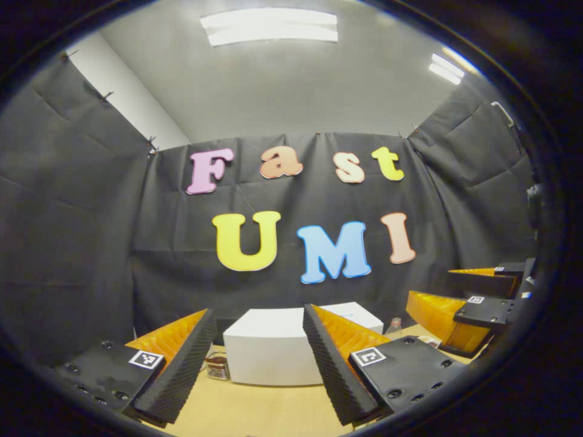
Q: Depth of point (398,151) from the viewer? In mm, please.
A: 1238 mm
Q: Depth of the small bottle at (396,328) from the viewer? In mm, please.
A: 445 mm
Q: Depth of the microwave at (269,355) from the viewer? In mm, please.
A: 395 mm
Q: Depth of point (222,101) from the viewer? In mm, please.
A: 2073 mm
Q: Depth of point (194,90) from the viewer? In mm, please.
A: 1779 mm
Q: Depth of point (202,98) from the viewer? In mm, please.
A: 1947 mm
